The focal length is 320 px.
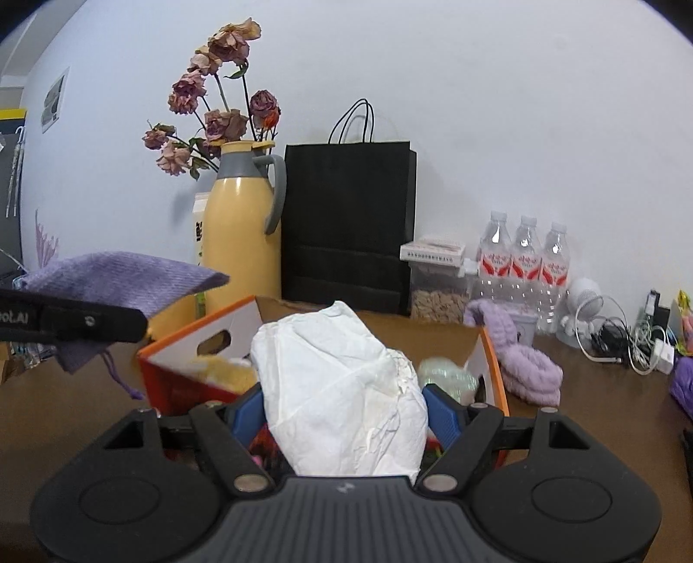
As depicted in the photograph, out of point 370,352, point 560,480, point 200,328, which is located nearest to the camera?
point 560,480

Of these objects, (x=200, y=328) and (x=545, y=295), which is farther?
(x=545, y=295)

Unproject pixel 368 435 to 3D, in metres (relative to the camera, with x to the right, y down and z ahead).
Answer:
(0.008, 0.044, 0.110)

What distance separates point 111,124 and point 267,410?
4.573 ft

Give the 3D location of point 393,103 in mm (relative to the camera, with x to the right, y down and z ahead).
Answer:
(98, -438, 568)

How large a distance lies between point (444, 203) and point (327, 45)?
474mm

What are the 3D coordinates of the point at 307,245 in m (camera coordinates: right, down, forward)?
(-0.076, -0.130, 0.614)

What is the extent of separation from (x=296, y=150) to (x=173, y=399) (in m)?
0.51

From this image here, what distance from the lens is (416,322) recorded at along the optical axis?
1.350ft

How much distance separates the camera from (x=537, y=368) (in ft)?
1.10

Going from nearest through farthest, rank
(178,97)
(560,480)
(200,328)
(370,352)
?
(560,480) → (370,352) → (200,328) → (178,97)

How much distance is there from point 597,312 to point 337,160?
0.59 meters

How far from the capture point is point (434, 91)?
0.53 m

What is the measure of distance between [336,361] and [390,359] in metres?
0.02

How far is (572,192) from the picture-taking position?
0.50 m

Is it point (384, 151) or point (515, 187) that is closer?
point (384, 151)

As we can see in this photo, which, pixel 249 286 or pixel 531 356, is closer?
pixel 531 356

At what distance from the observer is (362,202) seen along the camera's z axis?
550mm

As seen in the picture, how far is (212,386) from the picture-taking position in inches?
9.36

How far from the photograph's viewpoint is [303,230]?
1.999 ft

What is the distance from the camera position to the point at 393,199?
522mm

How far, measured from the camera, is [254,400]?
11.3cm

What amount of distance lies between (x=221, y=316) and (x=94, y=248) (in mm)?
1173
